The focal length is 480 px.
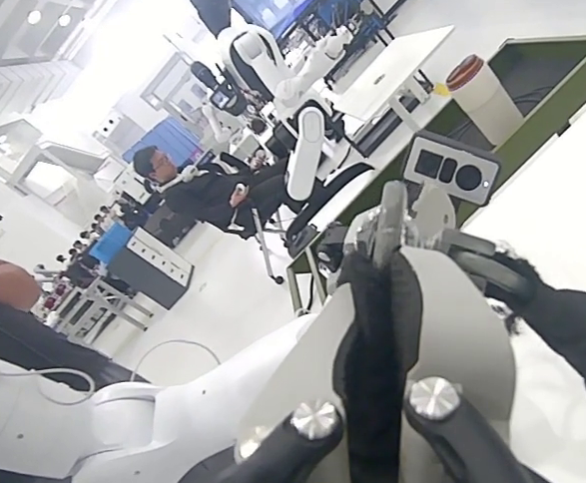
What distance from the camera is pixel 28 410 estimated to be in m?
0.461

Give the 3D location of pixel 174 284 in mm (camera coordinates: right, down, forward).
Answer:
(-1060, 408, 4576)

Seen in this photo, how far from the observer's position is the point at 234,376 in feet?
1.512

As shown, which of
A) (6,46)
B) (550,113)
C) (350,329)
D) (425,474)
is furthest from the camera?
(6,46)

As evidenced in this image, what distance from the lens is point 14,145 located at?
6.091m

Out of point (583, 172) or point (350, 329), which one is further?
point (583, 172)

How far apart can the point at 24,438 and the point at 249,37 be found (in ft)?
6.488

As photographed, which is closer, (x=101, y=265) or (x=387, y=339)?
(x=387, y=339)

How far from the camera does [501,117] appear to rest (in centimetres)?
80.8

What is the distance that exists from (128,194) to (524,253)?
457.3cm

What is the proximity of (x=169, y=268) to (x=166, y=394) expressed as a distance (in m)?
4.182

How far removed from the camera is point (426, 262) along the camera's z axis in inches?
4.44

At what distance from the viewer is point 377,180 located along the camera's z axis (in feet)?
3.494

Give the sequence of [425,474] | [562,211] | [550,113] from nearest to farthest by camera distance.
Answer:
[425,474] < [562,211] < [550,113]

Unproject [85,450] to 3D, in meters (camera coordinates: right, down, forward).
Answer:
(-0.210, 0.212, 0.498)

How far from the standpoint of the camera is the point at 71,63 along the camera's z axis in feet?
20.611

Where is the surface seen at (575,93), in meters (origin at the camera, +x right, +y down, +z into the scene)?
(0.442, -0.237, 0.710)

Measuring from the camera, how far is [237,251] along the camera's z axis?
4.458m

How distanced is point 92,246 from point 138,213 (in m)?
0.511

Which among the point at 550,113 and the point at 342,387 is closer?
the point at 342,387

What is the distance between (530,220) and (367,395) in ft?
1.681

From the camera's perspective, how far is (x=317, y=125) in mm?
2404

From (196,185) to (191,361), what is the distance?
1.320 metres
